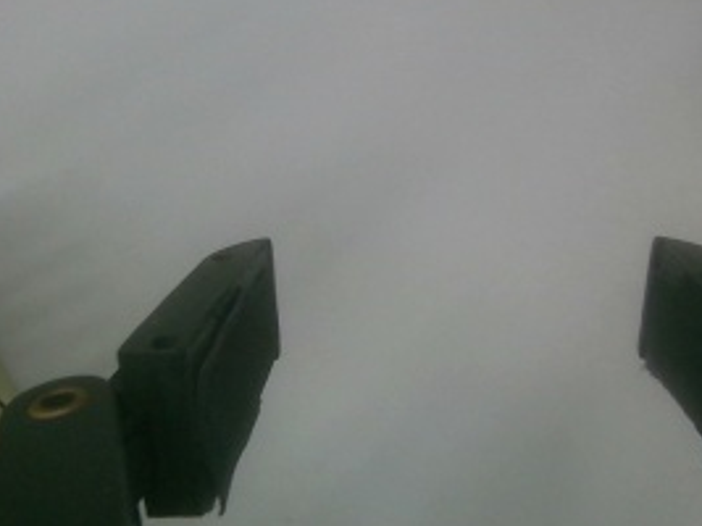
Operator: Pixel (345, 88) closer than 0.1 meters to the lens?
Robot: No.
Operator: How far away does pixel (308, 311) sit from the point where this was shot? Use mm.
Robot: 220 millimeters.
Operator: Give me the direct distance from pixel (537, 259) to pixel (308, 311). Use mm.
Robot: 96 millimeters.
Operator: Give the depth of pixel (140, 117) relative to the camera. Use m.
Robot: 0.244 meters.
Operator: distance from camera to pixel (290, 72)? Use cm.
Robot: 25.6 centimeters.
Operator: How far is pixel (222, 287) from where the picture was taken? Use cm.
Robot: 8.5 centimeters.
